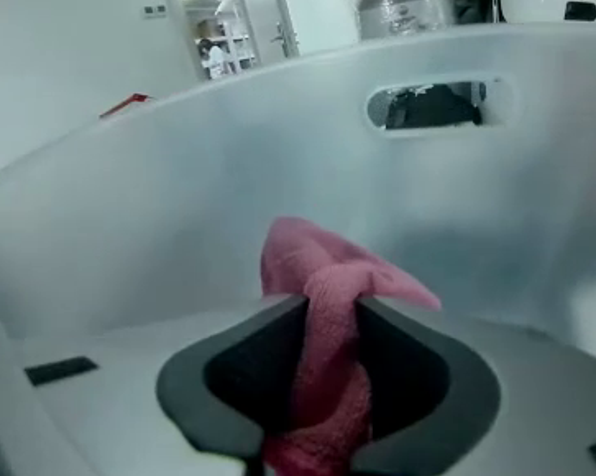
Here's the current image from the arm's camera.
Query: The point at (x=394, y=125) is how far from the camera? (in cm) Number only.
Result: 74.3
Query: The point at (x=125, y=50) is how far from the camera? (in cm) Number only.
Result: 119.1
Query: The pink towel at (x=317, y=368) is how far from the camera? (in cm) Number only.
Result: 10.4
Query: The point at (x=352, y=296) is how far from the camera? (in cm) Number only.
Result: 10.5
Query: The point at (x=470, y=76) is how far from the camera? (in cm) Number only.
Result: 8.2
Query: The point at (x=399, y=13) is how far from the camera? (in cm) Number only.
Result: 72.8
